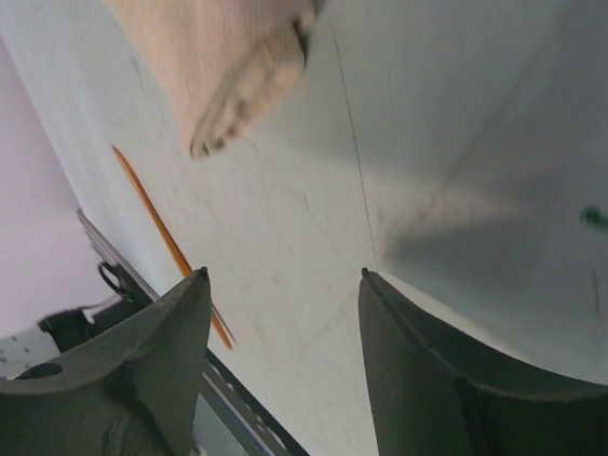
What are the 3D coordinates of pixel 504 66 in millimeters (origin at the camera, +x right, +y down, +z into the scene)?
(40, -32, 93)

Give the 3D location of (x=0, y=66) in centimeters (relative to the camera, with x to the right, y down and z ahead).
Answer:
(-46.0, -24.4, 68.2)

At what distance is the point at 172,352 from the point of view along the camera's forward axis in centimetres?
9.4

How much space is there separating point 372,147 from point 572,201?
55 mm

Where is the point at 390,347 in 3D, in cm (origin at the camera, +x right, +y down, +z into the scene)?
(1.9, 2.6, 10.2)

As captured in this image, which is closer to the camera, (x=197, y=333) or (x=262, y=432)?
(x=197, y=333)

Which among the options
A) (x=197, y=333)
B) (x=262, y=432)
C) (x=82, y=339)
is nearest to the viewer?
(x=197, y=333)

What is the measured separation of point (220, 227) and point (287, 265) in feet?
0.209

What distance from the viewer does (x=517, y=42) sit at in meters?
0.088

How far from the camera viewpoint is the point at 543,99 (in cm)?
9.0

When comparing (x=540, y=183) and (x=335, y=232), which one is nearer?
(x=540, y=183)

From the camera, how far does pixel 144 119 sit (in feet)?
0.933

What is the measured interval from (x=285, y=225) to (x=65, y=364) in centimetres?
13.1

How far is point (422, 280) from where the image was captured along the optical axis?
0.143 meters

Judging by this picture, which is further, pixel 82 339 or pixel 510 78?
pixel 82 339

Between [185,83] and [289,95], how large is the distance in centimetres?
3.4

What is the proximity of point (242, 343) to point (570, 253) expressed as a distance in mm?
270

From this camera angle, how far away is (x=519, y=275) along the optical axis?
11.3cm

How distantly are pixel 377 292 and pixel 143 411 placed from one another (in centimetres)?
6.6

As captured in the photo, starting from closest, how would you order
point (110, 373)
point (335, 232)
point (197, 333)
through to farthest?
1. point (110, 373)
2. point (197, 333)
3. point (335, 232)

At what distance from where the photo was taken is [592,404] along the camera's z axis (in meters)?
0.041

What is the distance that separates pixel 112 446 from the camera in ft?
0.206

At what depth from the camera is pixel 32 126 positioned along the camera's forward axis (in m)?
0.736
